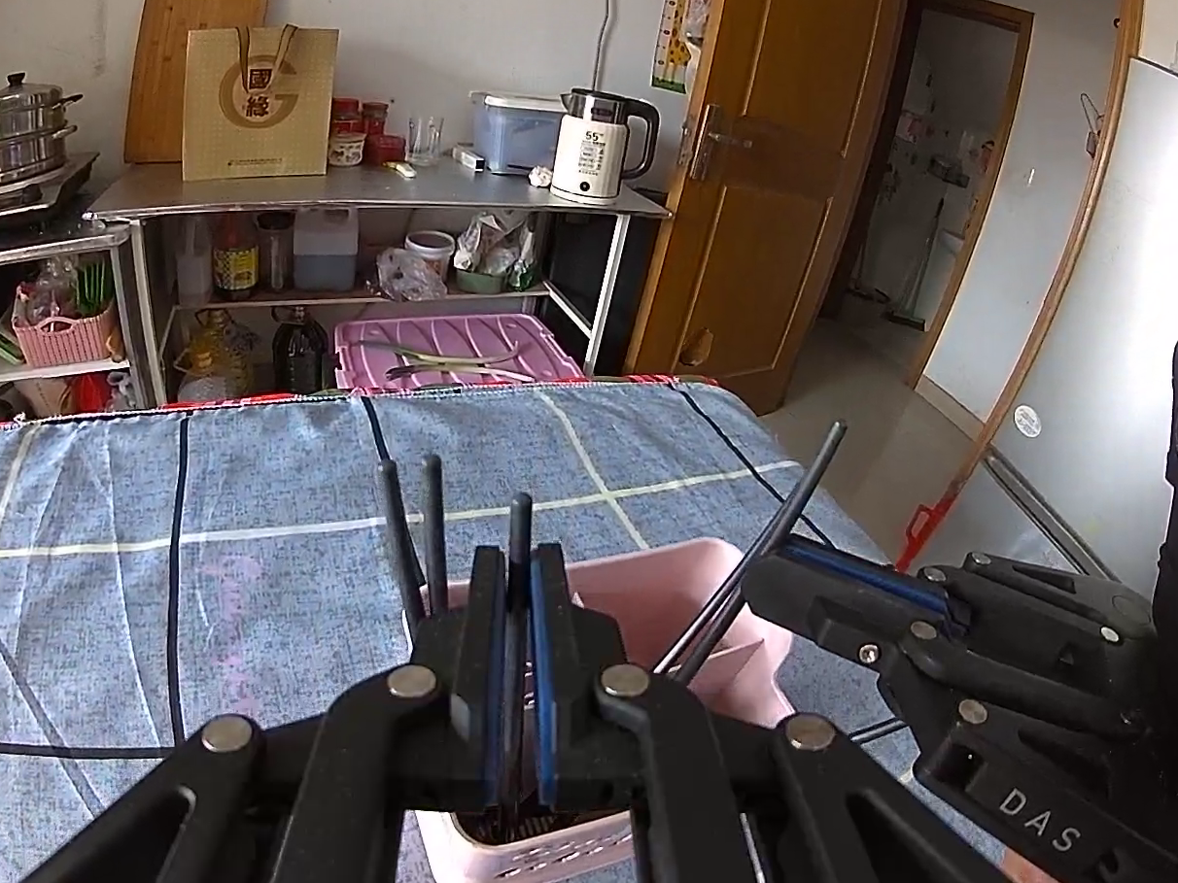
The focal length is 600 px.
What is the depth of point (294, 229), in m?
1.306
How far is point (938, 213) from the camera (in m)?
3.064
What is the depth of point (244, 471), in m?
0.424
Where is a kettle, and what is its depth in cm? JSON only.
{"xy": [595, 128], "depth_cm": 110.4}
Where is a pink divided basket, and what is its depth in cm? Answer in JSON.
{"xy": [648, 593], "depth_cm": 25.0}
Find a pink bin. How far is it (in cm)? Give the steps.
Pixel: (513, 343)
Opposite edges: (337, 356), (558, 344)
Apparent size = √((558 − 337)² + (356 − 344)²) = 221 px
True size ≈ 53.3 cm
Depth = focal length × true size / apparent size = 600 × 53.3 / 221 = 144.7 cm
